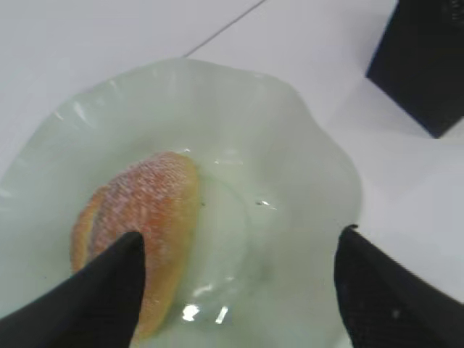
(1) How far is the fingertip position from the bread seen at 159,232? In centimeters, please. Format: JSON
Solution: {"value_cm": 8.1}
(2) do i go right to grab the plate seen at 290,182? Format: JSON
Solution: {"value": true}
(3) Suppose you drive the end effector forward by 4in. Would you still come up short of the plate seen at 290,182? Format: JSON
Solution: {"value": true}
